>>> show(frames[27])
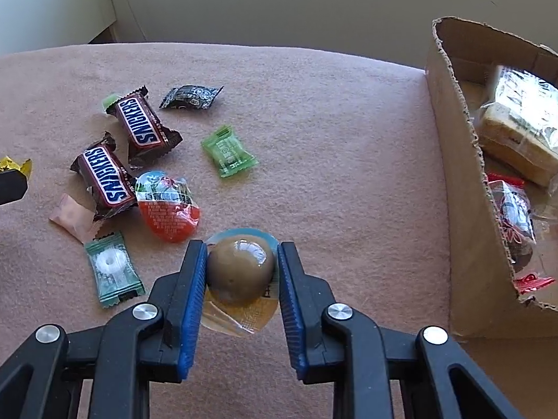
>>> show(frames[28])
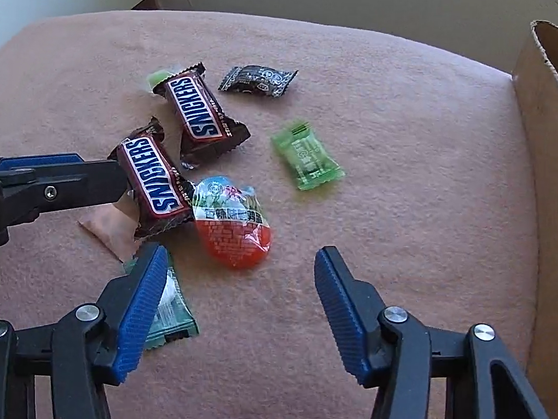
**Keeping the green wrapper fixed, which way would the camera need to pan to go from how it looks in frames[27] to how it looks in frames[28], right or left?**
left

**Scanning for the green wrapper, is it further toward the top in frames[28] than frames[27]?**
yes

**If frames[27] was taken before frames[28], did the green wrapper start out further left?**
yes

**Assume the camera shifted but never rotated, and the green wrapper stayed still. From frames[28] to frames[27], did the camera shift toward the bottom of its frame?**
no

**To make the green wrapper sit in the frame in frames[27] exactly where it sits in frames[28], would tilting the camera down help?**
yes

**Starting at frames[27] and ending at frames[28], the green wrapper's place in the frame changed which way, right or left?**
right

